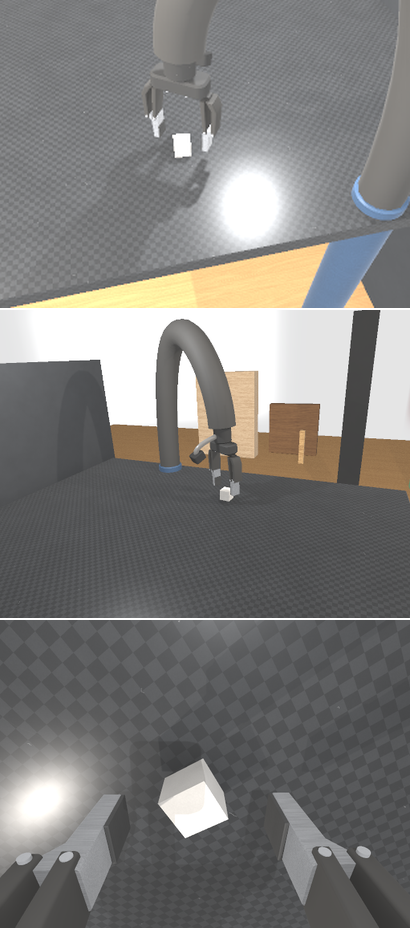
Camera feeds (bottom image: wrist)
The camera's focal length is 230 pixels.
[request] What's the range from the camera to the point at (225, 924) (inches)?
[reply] 9.6 inches.
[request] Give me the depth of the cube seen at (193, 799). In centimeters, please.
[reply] 13.1 centimeters.
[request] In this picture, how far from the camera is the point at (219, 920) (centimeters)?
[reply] 23.9 centimeters.
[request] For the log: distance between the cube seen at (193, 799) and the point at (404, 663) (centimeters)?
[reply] 14.1 centimeters.
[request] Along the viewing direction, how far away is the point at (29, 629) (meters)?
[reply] 0.117 meters.
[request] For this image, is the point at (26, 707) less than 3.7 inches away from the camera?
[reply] No.
